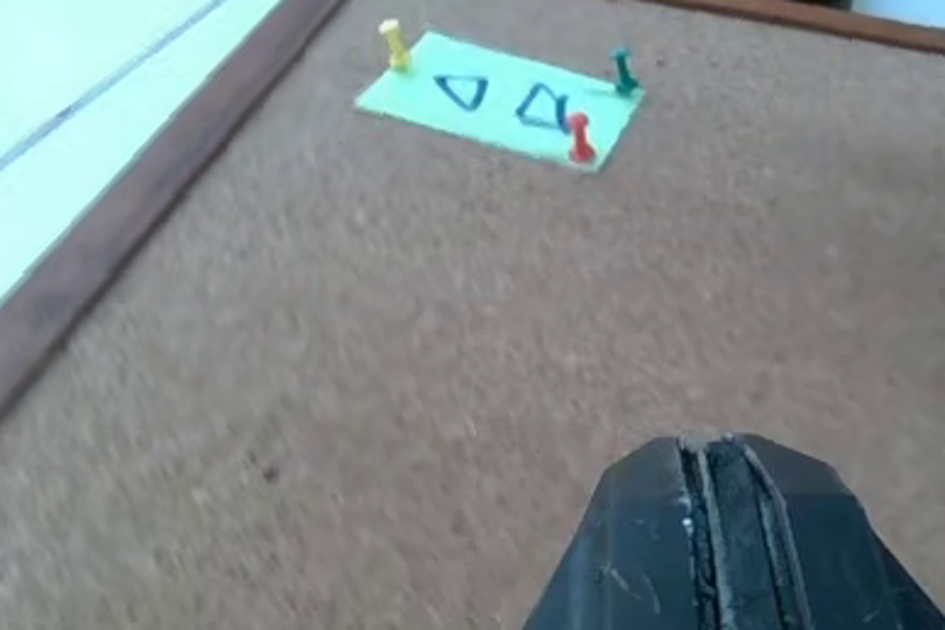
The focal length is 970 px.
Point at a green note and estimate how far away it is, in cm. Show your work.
Position in the image: (501, 98)
Endpoints: (387, 68), (620, 132)
Apparent size = √((620 − 387)² + (132 − 68)²) = 242 px
True size ≈ 7.8 cm
Distance = focal length × true size ÷ apparent size = 970 × 7.8 ÷ 242 = 31.3 cm
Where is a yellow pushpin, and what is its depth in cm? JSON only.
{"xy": [404, 54], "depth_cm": 30.5}
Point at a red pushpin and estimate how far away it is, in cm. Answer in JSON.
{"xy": [582, 152], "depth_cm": 27.7}
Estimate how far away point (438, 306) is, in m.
0.228
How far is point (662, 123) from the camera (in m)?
0.298
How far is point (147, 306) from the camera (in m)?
0.218
